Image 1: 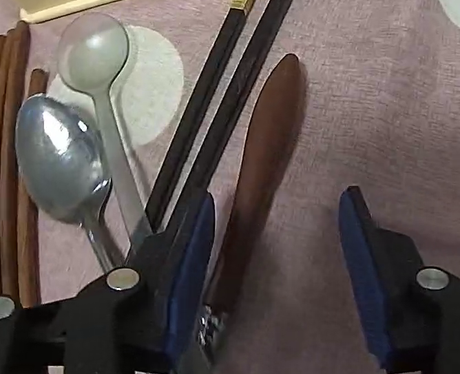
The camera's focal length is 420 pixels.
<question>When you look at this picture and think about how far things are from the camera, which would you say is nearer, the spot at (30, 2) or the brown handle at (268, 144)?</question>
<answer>I'd say the brown handle at (268, 144).</answer>
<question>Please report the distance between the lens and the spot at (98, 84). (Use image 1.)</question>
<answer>17.5 cm, roughly.</answer>
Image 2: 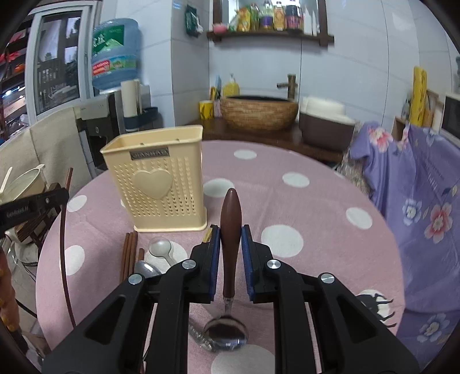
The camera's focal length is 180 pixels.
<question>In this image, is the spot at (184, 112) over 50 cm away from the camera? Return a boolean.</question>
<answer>True</answer>
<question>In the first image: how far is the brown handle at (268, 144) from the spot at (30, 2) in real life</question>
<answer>Best guess: 15.7 cm.</answer>
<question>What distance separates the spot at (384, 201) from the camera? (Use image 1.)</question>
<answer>13.4 cm or so.</answer>
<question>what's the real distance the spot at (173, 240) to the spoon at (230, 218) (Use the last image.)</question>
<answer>I'd say 18.5 cm.</answer>
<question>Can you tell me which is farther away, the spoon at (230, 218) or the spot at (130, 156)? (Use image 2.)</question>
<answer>The spot at (130, 156) sits farther back.</answer>
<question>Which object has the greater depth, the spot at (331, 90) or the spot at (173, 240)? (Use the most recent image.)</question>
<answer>The spot at (331, 90) lies farther out.</answer>
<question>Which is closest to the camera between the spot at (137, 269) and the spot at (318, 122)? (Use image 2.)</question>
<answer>It's the spot at (137, 269).</answer>
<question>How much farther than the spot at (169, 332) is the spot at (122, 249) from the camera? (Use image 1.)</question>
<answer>It's 7.4 cm farther away.</answer>
